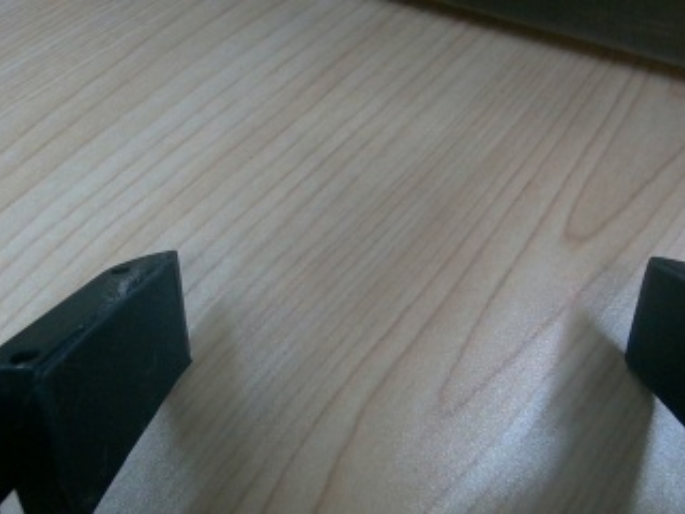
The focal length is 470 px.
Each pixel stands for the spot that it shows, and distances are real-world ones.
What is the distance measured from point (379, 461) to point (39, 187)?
0.103m

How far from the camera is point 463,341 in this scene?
0.318ft

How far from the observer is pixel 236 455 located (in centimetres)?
8.9

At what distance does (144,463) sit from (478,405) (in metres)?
0.065

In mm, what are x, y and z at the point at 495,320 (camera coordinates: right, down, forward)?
(33, 14, 98)

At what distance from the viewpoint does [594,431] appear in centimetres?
8.8

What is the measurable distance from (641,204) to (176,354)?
110 mm

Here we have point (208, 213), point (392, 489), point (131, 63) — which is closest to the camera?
point (392, 489)

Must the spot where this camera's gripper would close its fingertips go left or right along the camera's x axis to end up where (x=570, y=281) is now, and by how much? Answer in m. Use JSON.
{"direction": "right", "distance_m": 0.036}

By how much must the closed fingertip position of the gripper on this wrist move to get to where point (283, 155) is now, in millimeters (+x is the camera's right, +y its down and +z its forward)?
(-30, -33, 6)

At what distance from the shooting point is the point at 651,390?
9.1cm

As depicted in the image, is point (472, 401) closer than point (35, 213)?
Yes

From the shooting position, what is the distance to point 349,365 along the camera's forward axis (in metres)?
0.096

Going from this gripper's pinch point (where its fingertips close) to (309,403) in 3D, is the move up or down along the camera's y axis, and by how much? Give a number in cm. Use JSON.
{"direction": "down", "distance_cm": 2.2}

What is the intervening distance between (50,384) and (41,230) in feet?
0.227

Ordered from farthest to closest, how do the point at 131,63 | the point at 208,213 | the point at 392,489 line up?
the point at 131,63
the point at 208,213
the point at 392,489

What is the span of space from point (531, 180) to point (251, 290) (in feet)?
0.238

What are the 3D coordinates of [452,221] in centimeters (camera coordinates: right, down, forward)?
(2.6, -0.8, 10.9)

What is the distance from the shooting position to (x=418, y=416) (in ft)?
0.298

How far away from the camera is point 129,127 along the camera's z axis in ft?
0.408

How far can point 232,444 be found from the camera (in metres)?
0.090

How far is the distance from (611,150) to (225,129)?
100 mm

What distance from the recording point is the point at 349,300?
0.102 meters

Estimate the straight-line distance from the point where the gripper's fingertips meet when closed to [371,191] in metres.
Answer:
0.025

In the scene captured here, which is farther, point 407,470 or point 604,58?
point 604,58

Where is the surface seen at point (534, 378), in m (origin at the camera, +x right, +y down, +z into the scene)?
(0.039, 0.025, 0.093)
